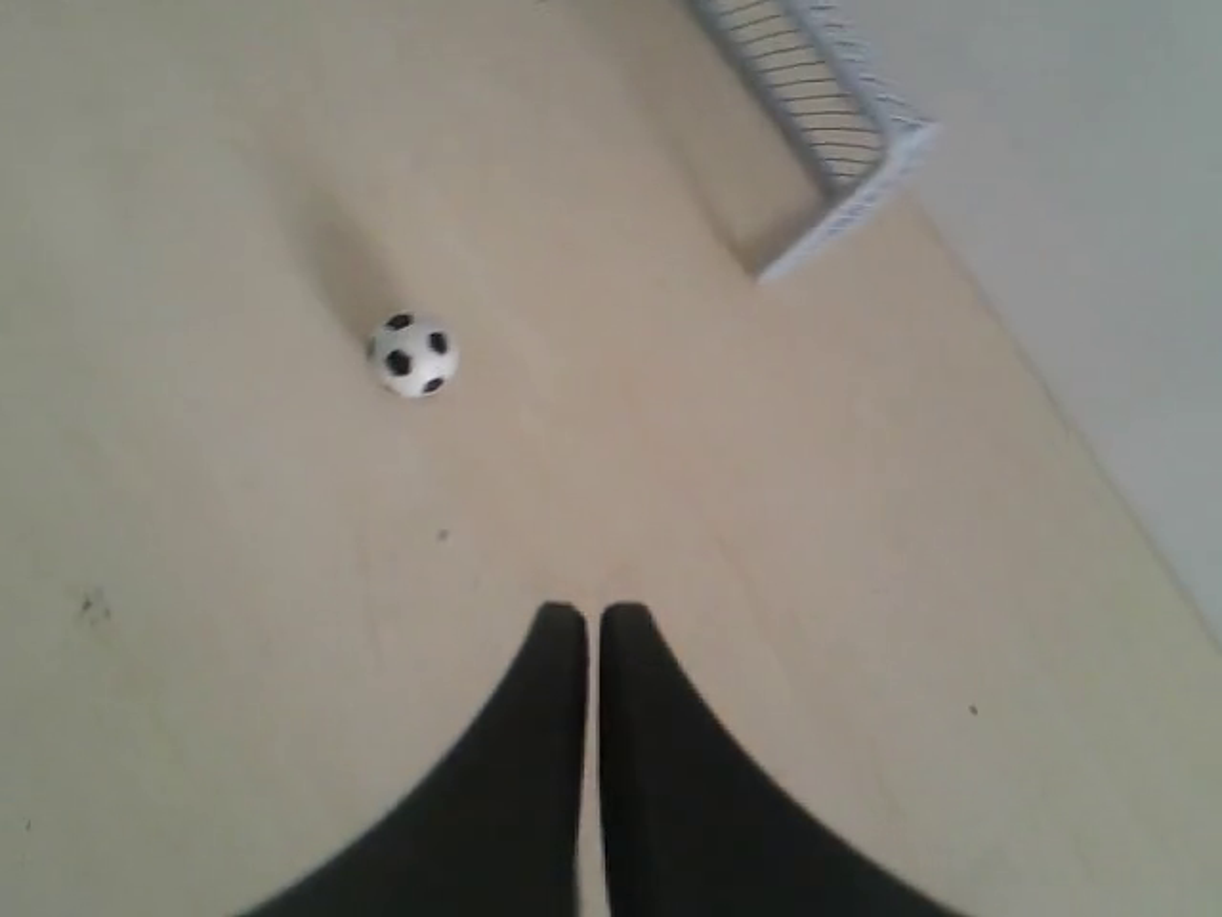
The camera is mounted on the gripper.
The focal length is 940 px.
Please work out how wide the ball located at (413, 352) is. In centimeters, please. 3.3 cm
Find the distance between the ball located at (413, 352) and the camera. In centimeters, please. 37.0 cm
